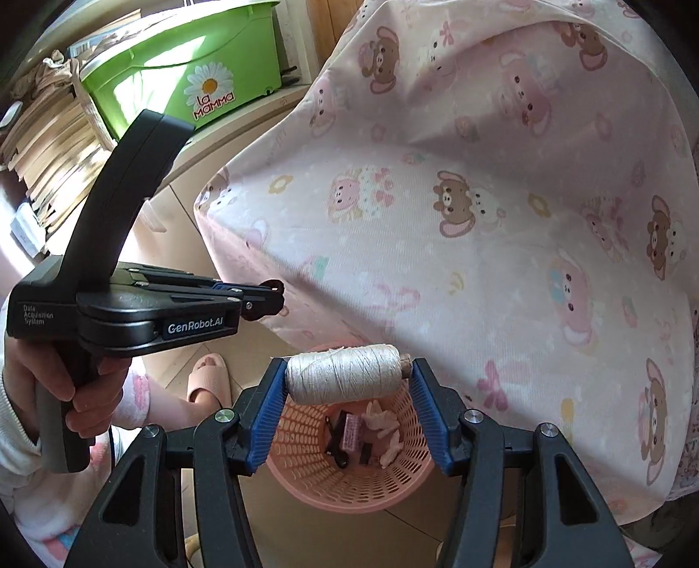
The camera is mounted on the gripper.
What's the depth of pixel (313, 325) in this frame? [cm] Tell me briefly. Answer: Estimated at 45.4 centimeters.
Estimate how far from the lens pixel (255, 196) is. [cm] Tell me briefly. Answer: 25.7 centimeters or so.
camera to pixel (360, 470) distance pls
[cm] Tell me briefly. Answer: Around 44.7 centimeters.
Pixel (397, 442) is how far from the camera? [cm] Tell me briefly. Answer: Maybe 46.1 centimeters.
